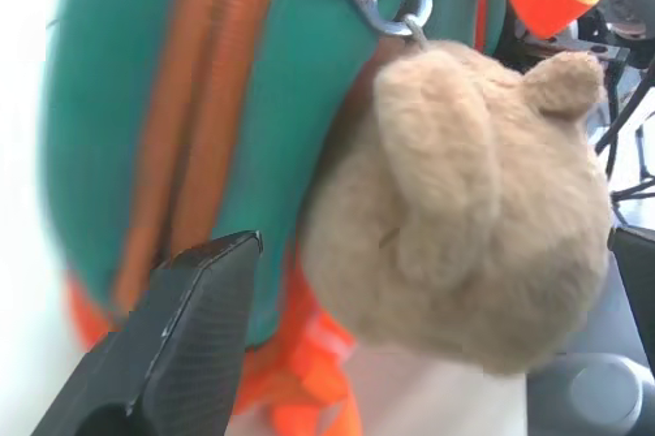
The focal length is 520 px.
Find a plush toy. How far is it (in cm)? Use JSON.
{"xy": [455, 216], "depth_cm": 9.2}
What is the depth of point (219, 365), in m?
0.078
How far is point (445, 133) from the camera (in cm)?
9.4
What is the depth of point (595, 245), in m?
0.104
